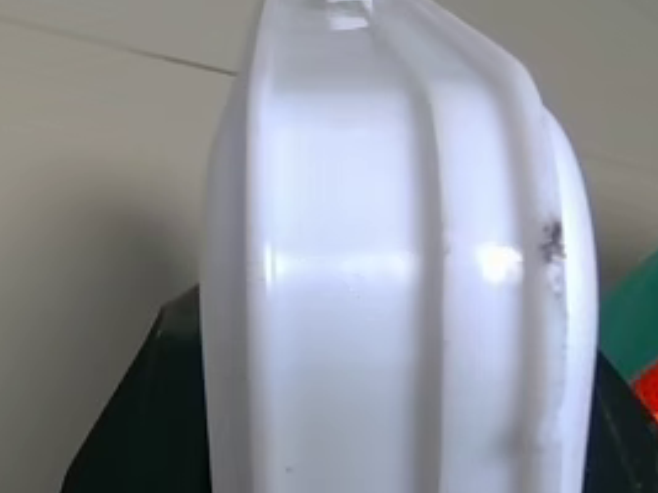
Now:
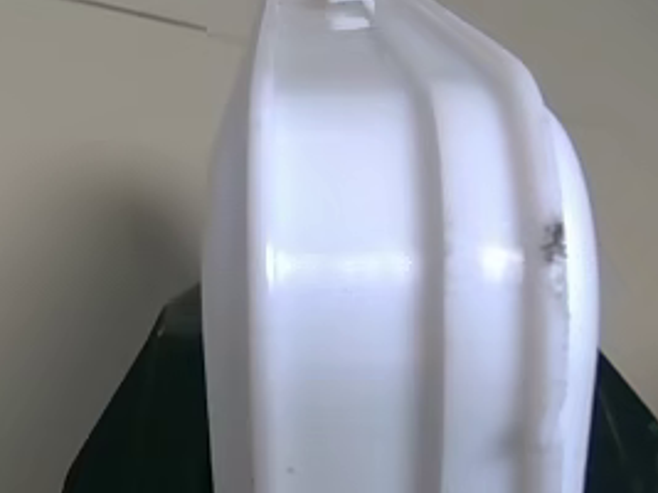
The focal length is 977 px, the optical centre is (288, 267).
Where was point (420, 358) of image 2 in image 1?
moved
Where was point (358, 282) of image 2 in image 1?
moved
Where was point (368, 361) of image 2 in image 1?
moved
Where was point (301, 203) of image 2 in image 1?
moved
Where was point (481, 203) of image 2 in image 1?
moved
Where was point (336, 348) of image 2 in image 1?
moved
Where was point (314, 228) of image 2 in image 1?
moved
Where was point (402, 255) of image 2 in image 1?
moved
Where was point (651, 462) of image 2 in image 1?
on the gripper
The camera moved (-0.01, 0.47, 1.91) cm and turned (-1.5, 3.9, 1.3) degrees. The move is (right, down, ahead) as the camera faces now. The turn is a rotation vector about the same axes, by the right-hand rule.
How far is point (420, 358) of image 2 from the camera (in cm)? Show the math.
Same point in image 1: it moved, so can't triangulate
Depth by eye ≈ 6.7 cm
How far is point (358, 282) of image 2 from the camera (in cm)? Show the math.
Same point in image 1: it moved, so can't triangulate
Depth by eye ≈ 6.7 cm
